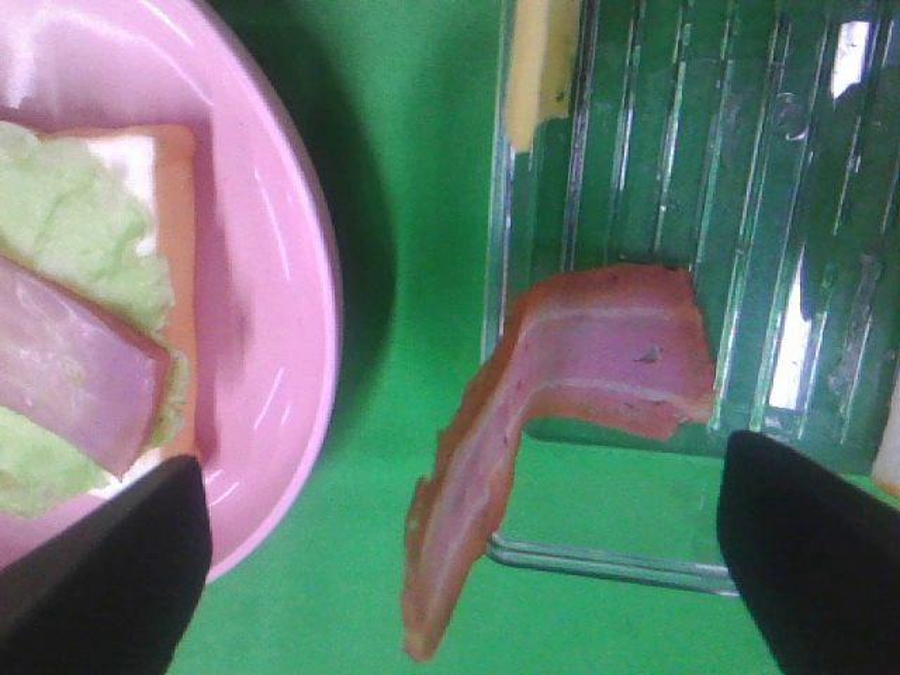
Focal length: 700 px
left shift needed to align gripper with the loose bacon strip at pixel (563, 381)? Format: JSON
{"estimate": false}
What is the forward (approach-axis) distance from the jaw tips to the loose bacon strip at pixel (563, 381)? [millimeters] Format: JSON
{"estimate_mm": 74}
